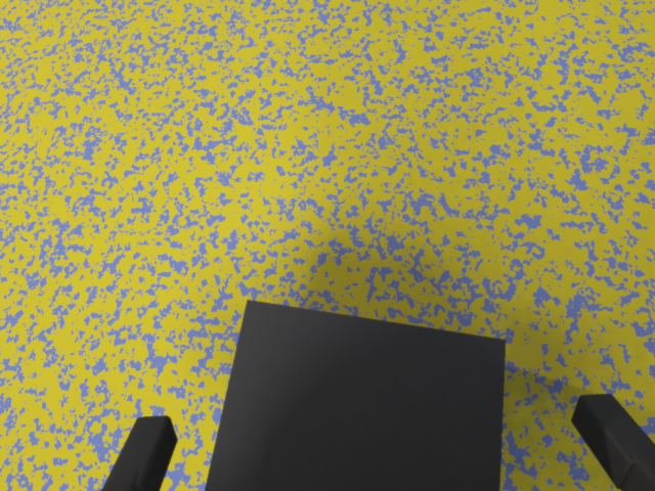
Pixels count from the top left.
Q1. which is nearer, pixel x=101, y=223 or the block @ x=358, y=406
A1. the block @ x=358, y=406

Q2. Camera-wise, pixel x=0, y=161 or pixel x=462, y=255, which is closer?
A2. pixel x=462, y=255

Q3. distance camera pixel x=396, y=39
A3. about 7.6 inches

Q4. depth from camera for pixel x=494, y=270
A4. about 6.1 inches

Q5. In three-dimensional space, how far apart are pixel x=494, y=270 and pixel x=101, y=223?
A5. about 6.9 inches

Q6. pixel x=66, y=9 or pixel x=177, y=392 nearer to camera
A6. pixel x=177, y=392

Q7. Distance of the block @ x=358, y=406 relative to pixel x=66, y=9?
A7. about 10.8 inches

